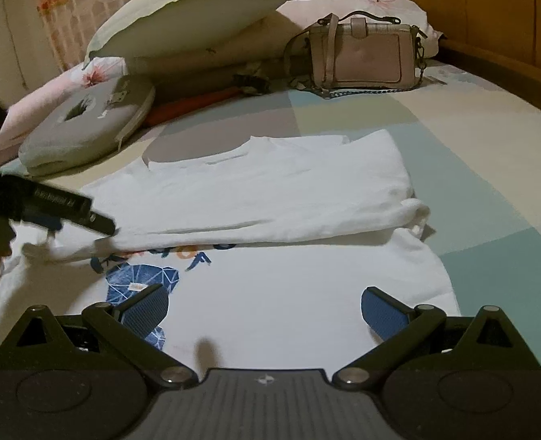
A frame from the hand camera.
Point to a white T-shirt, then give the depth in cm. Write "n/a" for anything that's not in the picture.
[276, 304], 18 centimetres
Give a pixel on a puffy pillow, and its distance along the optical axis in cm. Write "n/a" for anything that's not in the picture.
[196, 18], 46 centimetres
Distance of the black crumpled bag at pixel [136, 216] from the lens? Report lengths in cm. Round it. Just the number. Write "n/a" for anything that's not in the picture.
n/a
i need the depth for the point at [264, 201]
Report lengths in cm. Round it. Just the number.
25
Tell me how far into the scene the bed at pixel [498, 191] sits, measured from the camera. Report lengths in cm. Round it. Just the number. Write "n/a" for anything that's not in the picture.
22
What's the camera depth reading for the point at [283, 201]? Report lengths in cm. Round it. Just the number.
25
